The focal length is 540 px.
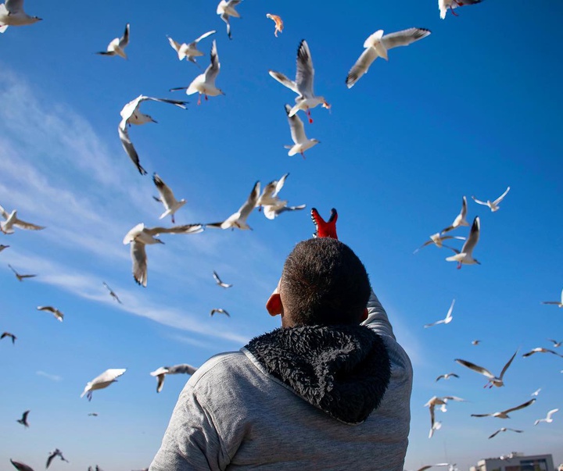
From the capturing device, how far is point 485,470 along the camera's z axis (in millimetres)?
41594

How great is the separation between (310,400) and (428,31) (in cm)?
723

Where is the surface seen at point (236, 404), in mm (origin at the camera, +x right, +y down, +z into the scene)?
(-125, 468, 1493)

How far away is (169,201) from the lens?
7301mm

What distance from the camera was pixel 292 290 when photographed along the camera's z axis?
174 centimetres

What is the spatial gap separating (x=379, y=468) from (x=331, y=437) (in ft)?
0.75

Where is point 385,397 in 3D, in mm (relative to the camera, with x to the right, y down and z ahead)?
(331, 519, 1720)

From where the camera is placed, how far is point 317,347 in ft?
5.19

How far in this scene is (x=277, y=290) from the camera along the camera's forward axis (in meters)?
1.87

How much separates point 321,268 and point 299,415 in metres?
0.45

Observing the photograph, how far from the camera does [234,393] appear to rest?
1505 millimetres

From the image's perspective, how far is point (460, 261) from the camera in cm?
1047

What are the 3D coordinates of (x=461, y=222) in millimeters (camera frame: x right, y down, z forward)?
(3519, -260, 10523)

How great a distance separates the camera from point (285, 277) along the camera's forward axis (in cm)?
177

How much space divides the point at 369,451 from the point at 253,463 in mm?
372

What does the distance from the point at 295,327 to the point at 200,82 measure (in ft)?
24.4

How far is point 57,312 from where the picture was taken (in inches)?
495

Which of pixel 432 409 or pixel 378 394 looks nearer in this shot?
pixel 378 394

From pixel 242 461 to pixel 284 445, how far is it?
124 mm

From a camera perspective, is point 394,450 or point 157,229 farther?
point 157,229

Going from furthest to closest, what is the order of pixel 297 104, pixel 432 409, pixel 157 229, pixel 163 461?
pixel 432 409
pixel 297 104
pixel 157 229
pixel 163 461

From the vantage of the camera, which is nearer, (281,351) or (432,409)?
(281,351)

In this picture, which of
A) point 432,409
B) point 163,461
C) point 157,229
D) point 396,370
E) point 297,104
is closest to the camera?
point 163,461
